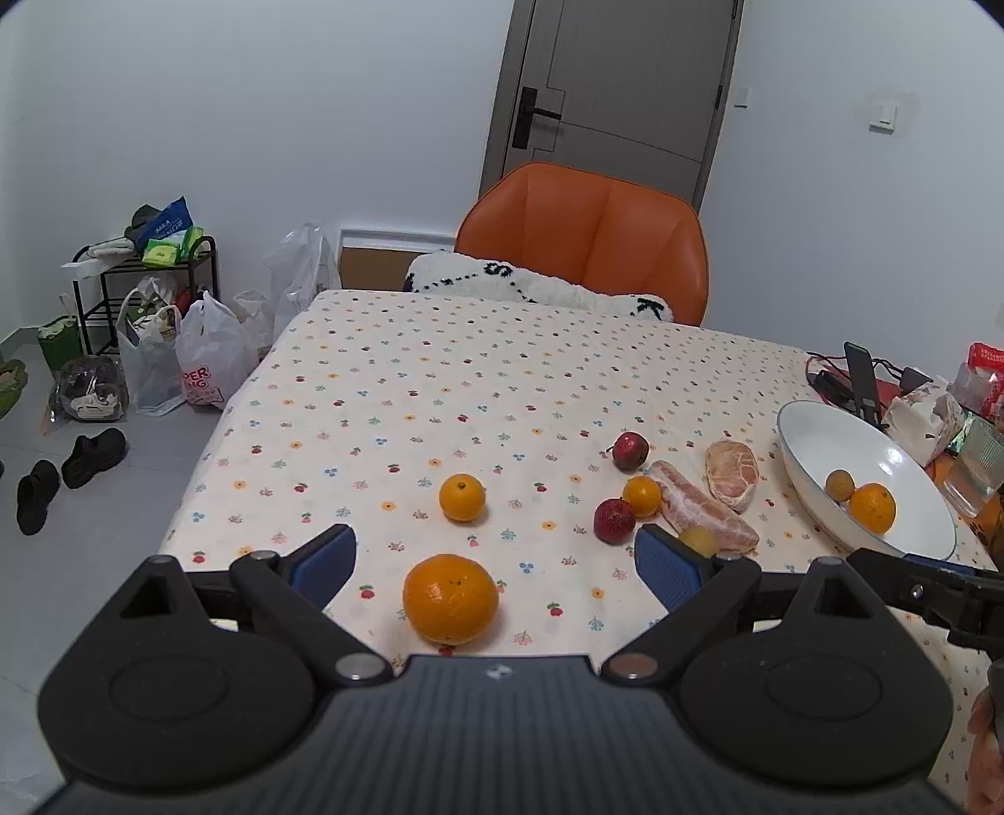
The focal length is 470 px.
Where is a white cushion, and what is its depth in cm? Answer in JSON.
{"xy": [539, 286], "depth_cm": 80.2}
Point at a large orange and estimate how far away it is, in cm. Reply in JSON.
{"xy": [450, 599], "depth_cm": 17.7}
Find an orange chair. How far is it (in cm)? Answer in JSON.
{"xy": [583, 237], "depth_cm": 86.4}
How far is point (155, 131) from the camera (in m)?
1.174
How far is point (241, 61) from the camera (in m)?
1.116
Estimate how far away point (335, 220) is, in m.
1.561
